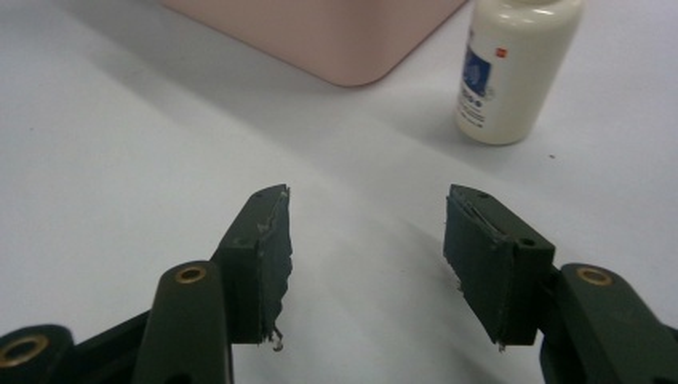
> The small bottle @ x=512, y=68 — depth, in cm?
It's roughly 11.0 cm from the lens.
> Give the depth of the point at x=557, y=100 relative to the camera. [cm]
It's roughly 14.7 cm from the lens.
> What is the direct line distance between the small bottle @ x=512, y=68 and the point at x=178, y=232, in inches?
About 5.3 in.
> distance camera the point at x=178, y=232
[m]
Estimated at 0.139 m.
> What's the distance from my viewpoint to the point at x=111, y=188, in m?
It's roughly 0.159 m from the lens.
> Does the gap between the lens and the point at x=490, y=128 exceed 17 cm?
no
